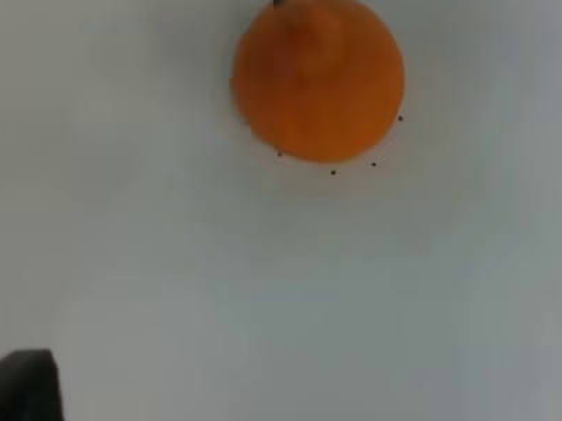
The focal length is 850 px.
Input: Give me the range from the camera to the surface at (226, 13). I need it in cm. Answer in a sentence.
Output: The surface at (226, 13) has a depth from the camera of 45.2 cm.
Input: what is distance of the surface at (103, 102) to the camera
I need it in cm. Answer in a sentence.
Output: Relative to the camera, the surface at (103, 102) sits at a depth of 43.7 cm.
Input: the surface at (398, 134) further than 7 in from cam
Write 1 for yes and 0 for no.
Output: 1
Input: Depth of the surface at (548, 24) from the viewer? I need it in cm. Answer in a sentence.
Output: The surface at (548, 24) lies at roughly 44.0 cm from the camera.
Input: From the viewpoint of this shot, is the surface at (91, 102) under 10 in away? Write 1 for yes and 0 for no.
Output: 0
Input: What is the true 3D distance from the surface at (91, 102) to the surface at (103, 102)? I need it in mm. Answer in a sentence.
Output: From the surface at (91, 102) to the surface at (103, 102) it is 6 mm.
